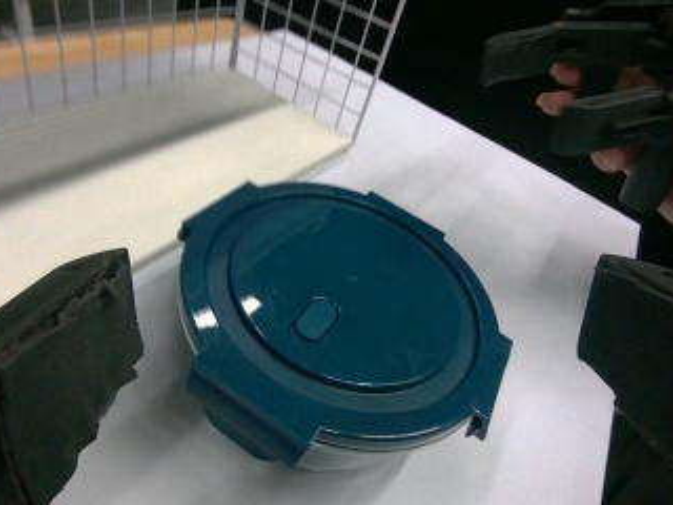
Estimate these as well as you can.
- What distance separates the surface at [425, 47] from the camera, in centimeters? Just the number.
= 66.2
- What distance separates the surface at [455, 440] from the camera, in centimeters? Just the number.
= 24.3
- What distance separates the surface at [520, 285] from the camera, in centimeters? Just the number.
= 35.9
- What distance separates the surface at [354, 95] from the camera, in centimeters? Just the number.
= 53.0
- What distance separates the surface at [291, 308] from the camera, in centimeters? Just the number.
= 18.3
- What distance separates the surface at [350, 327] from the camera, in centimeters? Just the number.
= 18.5
